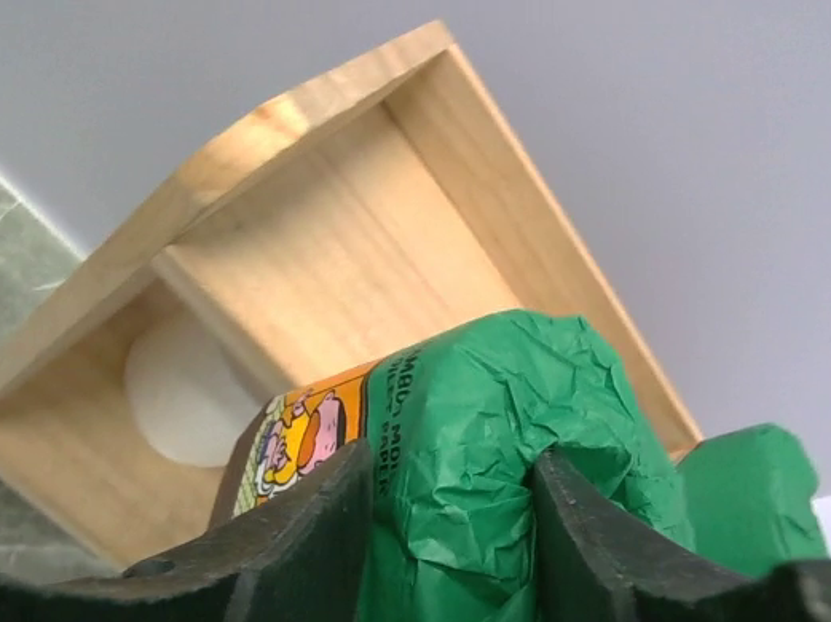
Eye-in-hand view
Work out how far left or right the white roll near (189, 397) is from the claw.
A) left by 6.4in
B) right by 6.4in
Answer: A
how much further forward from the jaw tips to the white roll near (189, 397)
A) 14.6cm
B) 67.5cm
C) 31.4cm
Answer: A
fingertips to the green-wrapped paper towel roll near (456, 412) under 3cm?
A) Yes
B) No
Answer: A
